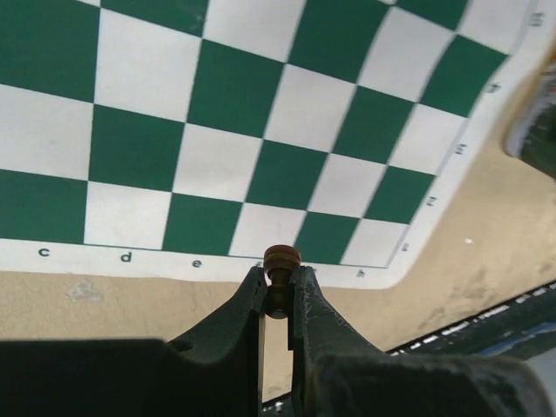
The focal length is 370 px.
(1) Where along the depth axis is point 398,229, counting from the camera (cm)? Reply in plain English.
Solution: Along the camera's viewing axis, point 398,229 is 23.9 cm out.
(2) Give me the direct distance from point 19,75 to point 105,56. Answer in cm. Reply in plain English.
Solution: From point 19,75 to point 105,56 it is 3.2 cm.
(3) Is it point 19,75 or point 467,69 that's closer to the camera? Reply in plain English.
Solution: From the camera's viewpoint, the closer of point 19,75 and point 467,69 is point 19,75.
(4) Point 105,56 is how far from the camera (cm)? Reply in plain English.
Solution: The picture puts point 105,56 at a depth of 15.1 cm.
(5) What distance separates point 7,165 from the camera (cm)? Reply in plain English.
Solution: The camera depth at point 7,165 is 16.6 cm.
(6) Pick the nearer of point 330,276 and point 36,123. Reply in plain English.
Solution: Comparing point 330,276 with point 36,123, the nearer to the camera is point 36,123.
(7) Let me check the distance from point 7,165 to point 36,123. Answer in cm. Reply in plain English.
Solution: Measured point to point, point 7,165 and point 36,123 are 2.4 cm apart.
